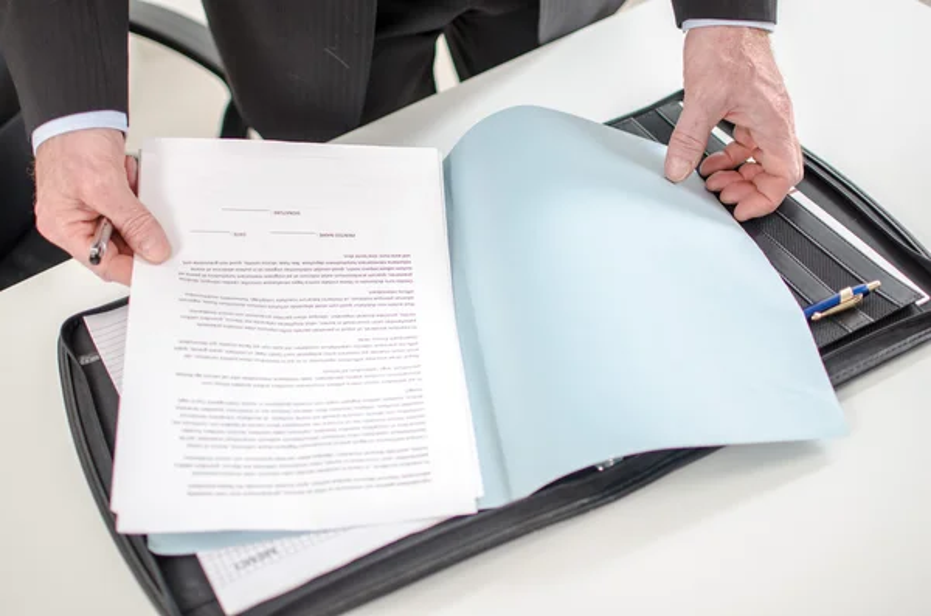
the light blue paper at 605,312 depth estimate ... 64.4 centimeters.
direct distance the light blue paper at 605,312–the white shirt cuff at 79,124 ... 38.5 centimeters.
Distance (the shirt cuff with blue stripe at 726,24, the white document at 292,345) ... 41.7 centimeters.
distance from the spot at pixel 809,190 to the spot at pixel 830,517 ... 27.1 centimeters.
